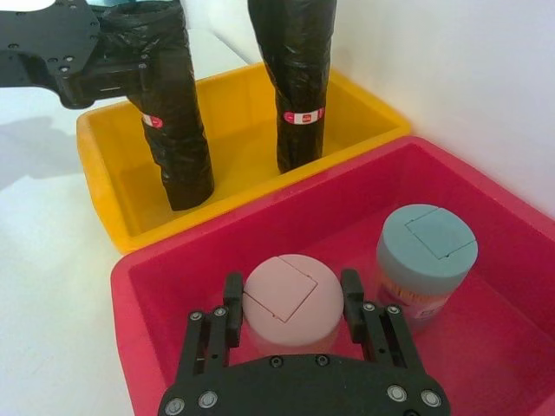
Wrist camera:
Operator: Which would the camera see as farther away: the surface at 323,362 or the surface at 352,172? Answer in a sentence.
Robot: When the surface at 323,362 and the surface at 352,172 are compared by camera distance, the farther is the surface at 352,172.
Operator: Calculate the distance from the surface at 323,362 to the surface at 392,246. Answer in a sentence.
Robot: The Euclidean distance from the surface at 323,362 to the surface at 392,246 measures 8.7 cm.
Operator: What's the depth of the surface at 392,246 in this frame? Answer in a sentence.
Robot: The camera is separated from the surface at 392,246 by 17.8 cm.
